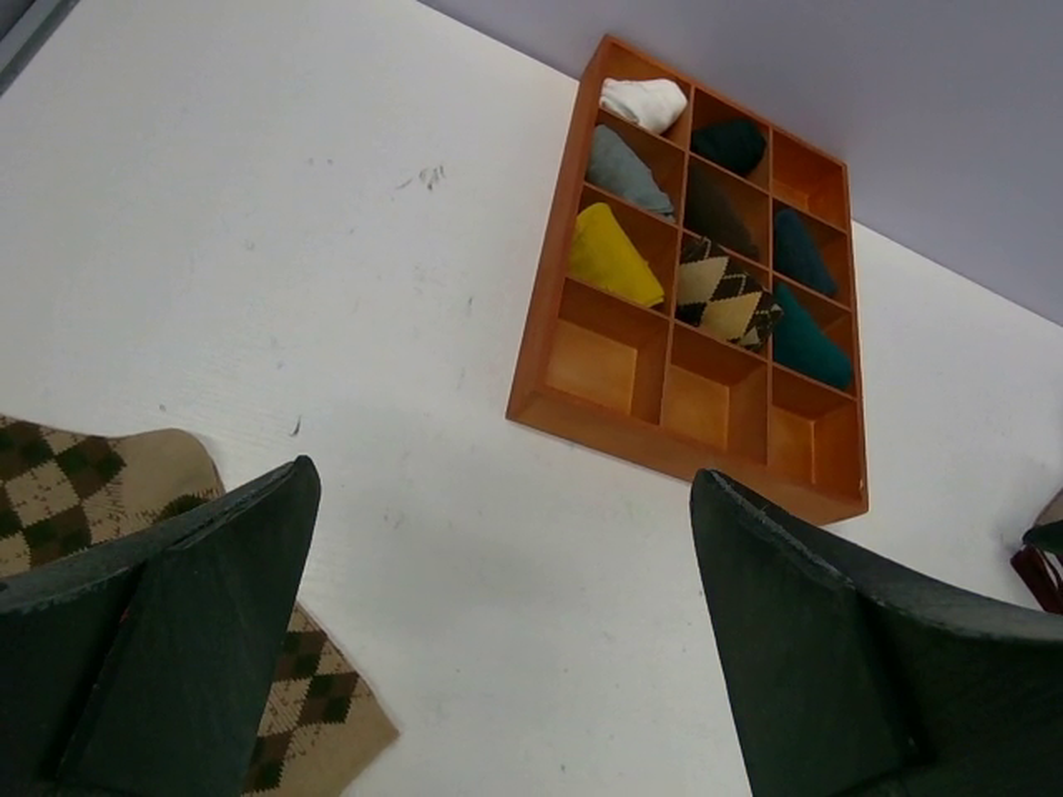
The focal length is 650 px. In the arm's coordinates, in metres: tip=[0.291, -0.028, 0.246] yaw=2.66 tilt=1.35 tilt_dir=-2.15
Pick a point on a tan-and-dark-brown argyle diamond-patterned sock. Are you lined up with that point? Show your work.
Tan-and-dark-brown argyle diamond-patterned sock: at (75, 490)
Spot straight below the gripper: (345, 610)
Error right in the picture ≈ -0.136 m
Error up in the picture ≈ 0.044 m
Picture right, in the arm's axes = (cos(yaw), sin(yaw)) = (cos(2.66), sin(2.66)) = (-0.886, 0.463)
Picture up, in the arm's axes = (-sin(yaw), cos(yaw)) = (-0.463, -0.886)
Move = error right * picture right + error up * picture up = -0.136 * (-0.886, 0.463) + 0.044 * (-0.463, -0.886) = (0.100, -0.102) m
Goal = tip + move = (0.291, -0.028) + (0.100, -0.102) = (0.391, -0.130) m
Length of the move = sqrt(0.100^2 + (-0.102)^2) = 0.143 m
Lined up (within 0.02 m)? 0.143 >= 0.02, so no
